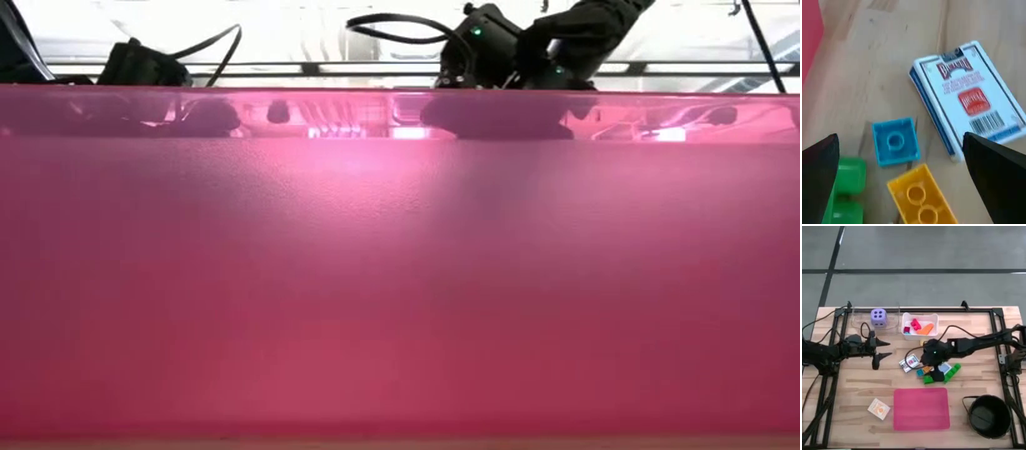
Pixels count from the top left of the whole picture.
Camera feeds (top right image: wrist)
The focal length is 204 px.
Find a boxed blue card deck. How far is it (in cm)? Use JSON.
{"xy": [972, 99], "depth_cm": 16.4}
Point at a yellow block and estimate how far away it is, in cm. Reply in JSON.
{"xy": [920, 196], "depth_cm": 13.9}
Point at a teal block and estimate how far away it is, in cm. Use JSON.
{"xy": [895, 142], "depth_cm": 15.2}
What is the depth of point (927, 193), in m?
0.14
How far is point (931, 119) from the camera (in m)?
0.18
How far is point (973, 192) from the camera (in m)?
0.16
